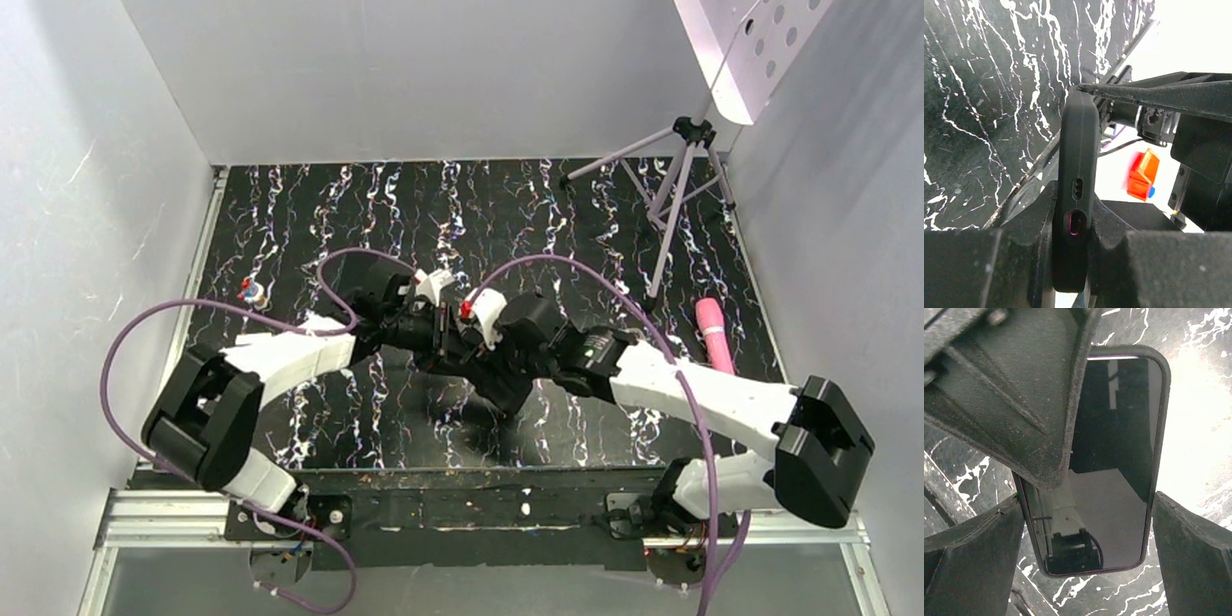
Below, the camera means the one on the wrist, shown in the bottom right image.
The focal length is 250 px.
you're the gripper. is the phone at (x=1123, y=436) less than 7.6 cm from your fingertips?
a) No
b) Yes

b)

